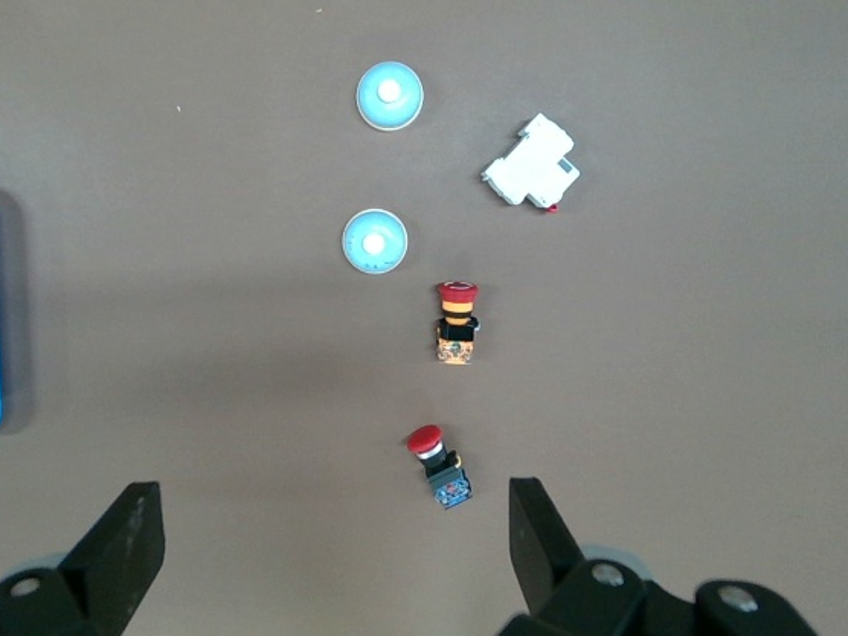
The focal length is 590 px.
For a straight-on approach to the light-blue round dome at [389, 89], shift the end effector 2.9 cm right and 18.5 cm up.
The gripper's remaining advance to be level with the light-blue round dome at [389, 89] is 39.9 cm.
